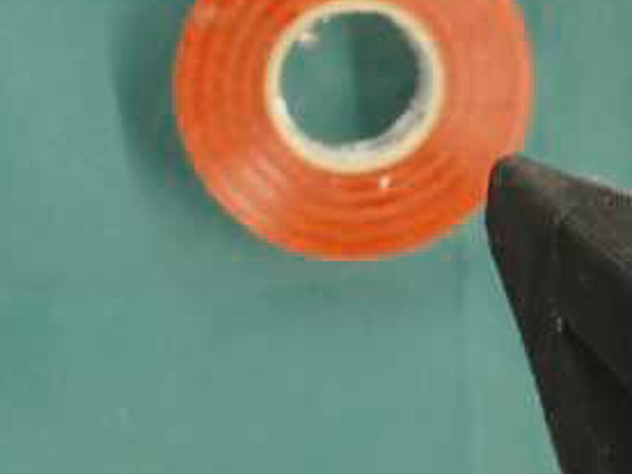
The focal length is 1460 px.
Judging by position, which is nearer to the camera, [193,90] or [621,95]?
[193,90]

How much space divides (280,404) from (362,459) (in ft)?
0.076

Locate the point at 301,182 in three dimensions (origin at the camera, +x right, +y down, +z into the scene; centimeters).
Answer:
(-0.3, -1.1, 30.5)

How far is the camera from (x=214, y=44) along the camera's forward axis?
0.975ft

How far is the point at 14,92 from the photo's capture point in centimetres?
31.2

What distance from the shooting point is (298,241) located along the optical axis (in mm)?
307

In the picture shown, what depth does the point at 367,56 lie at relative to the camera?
0.317 m

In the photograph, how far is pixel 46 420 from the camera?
33.0 centimetres

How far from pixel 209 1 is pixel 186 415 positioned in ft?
0.317

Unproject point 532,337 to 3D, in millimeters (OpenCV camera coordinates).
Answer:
(22, 10, 154)

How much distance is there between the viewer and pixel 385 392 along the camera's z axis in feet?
1.099

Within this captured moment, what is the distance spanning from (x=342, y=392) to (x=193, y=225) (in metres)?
0.051

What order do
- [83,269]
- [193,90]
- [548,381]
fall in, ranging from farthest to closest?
[83,269]
[193,90]
[548,381]

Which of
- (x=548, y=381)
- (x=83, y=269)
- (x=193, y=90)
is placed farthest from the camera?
(x=83, y=269)

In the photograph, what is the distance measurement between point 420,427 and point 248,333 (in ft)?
0.148

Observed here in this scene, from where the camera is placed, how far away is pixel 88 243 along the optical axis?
32.1cm

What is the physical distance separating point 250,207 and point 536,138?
67 millimetres

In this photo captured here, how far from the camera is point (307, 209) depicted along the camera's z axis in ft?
1.004

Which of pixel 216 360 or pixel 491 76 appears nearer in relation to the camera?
pixel 491 76

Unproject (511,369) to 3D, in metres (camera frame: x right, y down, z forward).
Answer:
(0.044, 0.030, 0.336)

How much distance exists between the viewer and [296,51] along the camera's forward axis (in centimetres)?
31.5

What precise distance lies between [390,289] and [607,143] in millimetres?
58

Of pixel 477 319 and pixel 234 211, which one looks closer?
pixel 234 211
